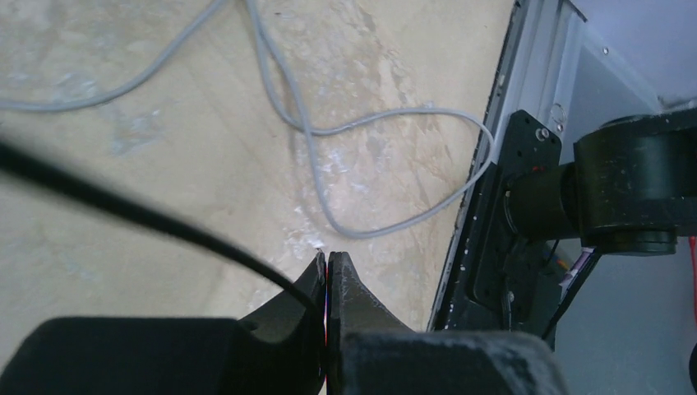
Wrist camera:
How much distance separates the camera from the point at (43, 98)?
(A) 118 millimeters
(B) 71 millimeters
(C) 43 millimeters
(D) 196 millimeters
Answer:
D
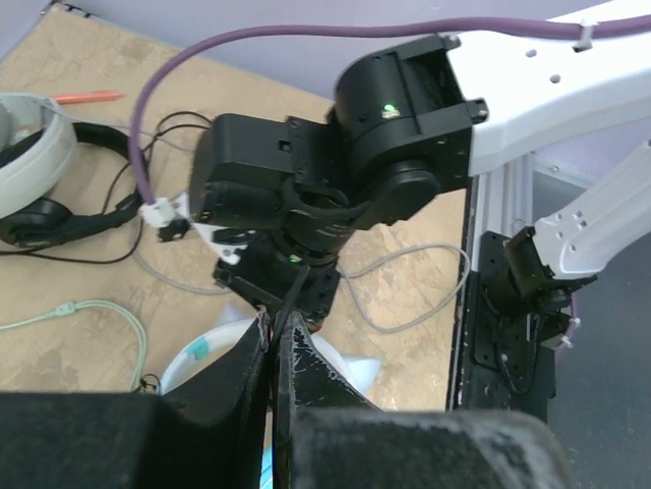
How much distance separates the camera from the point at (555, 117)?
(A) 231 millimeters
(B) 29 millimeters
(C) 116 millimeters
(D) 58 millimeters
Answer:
A
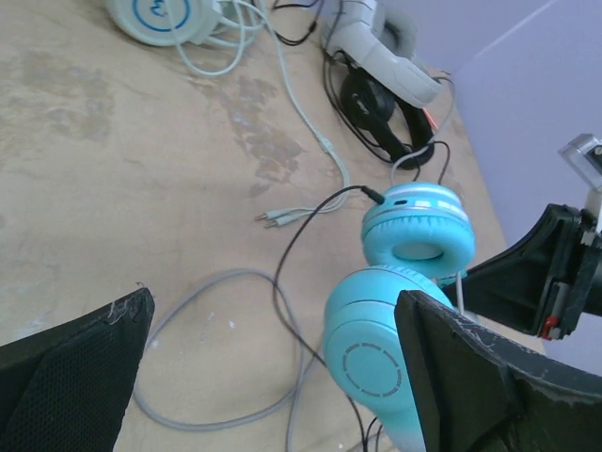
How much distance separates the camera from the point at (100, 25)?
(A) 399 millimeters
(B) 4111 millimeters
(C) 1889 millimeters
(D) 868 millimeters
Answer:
A
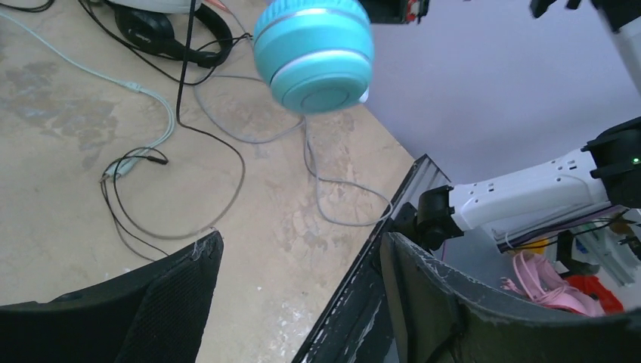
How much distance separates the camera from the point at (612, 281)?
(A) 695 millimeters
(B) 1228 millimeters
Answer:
B
